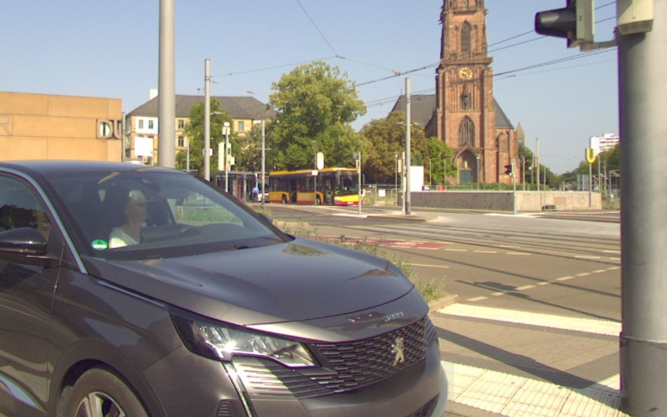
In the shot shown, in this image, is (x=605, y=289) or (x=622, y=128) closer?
(x=622, y=128)

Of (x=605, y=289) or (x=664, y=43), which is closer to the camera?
(x=664, y=43)

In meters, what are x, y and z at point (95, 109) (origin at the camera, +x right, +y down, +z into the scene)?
(-16.70, -6.70, 40.65)

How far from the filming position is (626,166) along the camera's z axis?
4.08 metres

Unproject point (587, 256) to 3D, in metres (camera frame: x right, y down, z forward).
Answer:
(5.50, 0.99, 14.57)

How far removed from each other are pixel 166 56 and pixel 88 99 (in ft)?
115

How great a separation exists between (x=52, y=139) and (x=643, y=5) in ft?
135

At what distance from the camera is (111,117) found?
41202 millimetres

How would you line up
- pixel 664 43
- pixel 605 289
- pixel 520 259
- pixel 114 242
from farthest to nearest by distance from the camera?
pixel 520 259 → pixel 605 289 → pixel 114 242 → pixel 664 43

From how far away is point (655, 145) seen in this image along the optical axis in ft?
13.1

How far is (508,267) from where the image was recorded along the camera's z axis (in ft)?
40.4

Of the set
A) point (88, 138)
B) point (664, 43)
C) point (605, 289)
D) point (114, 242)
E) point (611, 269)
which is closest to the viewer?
point (664, 43)

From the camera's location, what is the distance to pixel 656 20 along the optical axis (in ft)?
12.7

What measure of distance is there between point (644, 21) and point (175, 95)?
6546 mm

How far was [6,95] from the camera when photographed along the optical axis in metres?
37.7

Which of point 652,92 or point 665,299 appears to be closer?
point 652,92

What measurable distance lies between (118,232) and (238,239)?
1.16 metres

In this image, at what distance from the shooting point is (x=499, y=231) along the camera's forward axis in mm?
24091

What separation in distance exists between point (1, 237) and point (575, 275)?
9734 millimetres

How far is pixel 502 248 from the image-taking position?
16.5m

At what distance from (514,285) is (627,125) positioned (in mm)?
6426

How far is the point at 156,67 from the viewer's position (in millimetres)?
8564

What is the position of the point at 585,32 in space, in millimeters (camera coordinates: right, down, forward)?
(1570, -1088, 4083)
